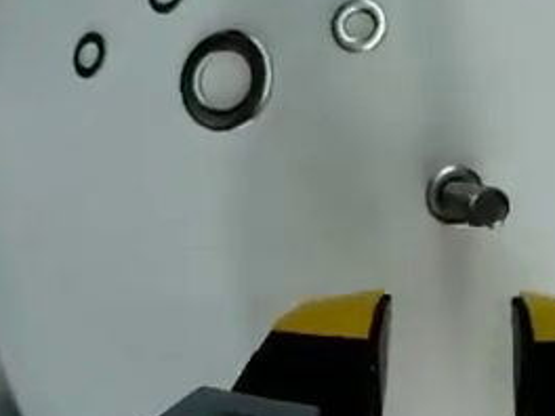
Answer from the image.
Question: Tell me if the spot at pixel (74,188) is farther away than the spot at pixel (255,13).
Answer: yep

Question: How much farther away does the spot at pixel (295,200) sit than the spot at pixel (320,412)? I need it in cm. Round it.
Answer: 8 cm

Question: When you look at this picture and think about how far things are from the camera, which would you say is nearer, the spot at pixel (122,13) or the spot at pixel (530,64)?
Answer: the spot at pixel (530,64)

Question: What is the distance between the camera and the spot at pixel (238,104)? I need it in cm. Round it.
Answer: 15 cm

